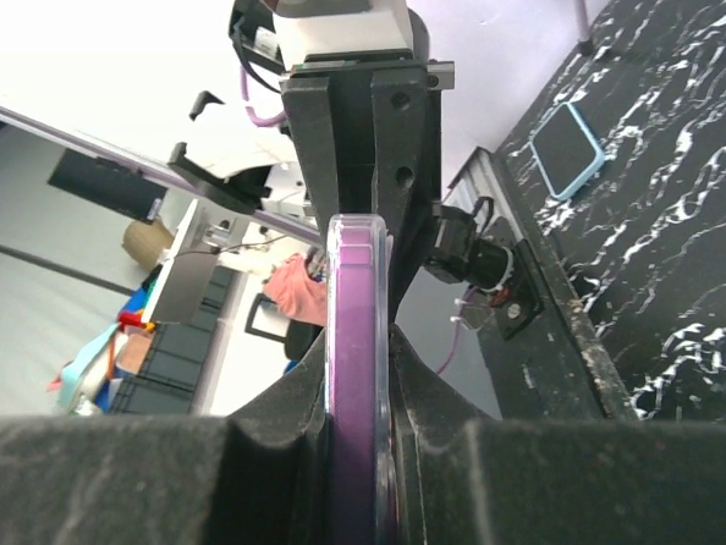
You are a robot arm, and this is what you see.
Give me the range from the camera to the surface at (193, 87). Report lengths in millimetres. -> I'd estimate 790 mm.
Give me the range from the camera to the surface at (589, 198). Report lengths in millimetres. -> I'd estimate 549 mm.
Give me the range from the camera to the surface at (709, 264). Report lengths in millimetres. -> I'd estimate 388 mm.
